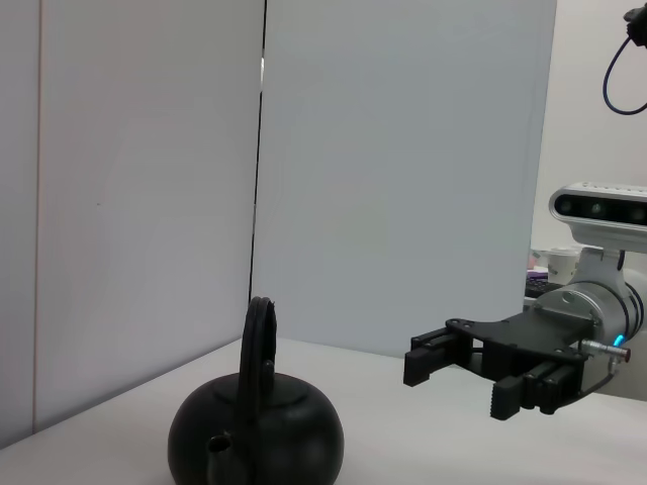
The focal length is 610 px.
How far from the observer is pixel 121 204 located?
2.172 ft

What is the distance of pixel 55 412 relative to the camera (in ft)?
1.994

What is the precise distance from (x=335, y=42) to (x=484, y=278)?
0.394 meters

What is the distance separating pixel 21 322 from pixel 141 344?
181mm

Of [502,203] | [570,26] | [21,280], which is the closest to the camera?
[21,280]

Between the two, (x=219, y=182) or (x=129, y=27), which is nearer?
(x=129, y=27)

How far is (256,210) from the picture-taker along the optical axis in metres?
0.947

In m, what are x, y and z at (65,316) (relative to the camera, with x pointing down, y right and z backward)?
(0.070, -0.246, -0.607)

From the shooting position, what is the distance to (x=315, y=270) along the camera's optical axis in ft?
3.033

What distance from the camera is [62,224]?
58.8 centimetres

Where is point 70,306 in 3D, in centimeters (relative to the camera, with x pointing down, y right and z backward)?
(6.1, -24.2, -61.1)

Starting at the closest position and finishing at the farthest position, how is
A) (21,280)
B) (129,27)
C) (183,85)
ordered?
(21,280)
(129,27)
(183,85)

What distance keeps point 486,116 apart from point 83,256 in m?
0.535

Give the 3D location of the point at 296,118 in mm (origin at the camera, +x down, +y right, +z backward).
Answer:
(-188, -29, -914)

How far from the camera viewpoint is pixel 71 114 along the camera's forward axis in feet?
1.913

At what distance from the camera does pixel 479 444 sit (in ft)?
2.008

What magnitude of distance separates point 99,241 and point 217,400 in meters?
0.277

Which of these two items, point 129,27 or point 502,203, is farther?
point 502,203

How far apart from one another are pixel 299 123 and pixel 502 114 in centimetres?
28.7

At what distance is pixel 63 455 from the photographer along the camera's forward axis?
538 mm

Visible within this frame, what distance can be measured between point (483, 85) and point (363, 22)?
0.191 metres

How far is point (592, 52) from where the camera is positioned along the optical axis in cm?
219.1

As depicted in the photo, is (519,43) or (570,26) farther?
(570,26)
